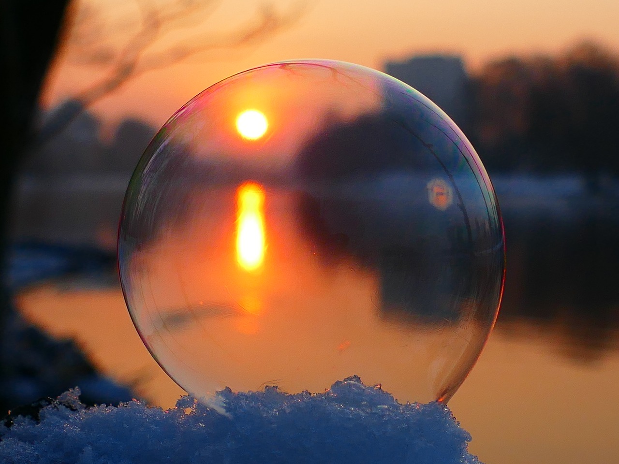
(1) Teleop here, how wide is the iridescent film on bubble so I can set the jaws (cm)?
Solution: Approx. 8.0 cm.
